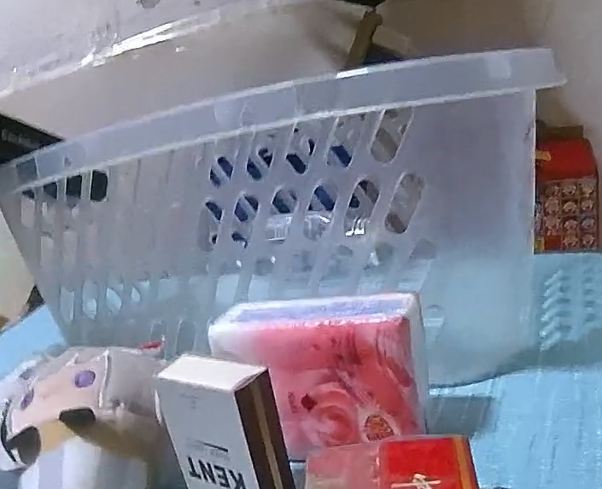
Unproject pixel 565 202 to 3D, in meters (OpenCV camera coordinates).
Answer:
(0.431, -0.082, 0.993)

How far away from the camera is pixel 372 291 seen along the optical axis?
247 mm

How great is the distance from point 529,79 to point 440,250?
7.1 centimetres

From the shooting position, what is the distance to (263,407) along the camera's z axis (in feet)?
0.579

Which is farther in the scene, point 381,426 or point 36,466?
point 381,426

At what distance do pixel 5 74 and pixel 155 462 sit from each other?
1038 millimetres

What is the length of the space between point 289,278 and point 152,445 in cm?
8.8

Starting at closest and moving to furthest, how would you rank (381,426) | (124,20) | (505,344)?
(381,426) < (505,344) < (124,20)

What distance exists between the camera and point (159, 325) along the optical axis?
29.1cm

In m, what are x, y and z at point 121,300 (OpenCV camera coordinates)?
(-0.085, 0.024, 0.292)

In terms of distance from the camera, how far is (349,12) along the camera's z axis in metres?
0.985

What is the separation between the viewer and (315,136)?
22.1 cm

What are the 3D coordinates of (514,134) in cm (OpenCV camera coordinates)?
(7.4, -4.1, 21.7)

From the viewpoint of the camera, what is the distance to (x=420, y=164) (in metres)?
0.217

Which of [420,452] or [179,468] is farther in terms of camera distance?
[179,468]

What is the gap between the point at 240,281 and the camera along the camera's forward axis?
264 mm

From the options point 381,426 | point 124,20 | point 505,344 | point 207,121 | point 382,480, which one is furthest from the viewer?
point 124,20

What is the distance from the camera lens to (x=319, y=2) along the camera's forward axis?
98.3 cm

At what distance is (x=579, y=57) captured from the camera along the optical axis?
97.4 cm

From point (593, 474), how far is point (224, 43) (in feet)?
3.109

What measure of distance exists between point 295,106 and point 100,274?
5.15 inches

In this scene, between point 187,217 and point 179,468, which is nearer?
point 179,468
